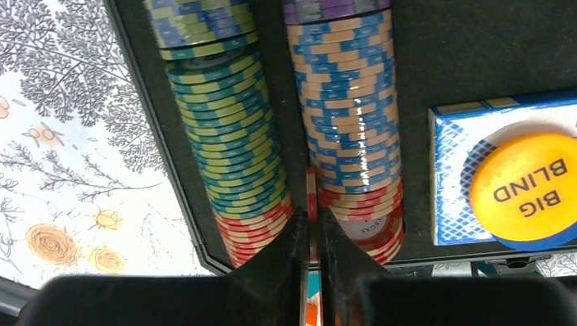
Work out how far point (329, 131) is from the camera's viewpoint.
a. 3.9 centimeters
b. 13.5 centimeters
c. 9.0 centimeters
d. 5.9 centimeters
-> b
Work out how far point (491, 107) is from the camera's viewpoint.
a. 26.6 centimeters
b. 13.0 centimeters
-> b
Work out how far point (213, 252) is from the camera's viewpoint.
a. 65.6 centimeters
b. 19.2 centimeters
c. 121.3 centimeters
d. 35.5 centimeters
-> b
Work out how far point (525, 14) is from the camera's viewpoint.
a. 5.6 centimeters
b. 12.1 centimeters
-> b
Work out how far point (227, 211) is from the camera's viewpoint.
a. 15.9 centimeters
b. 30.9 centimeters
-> a
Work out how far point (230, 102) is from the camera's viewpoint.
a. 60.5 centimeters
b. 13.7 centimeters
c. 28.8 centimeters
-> b
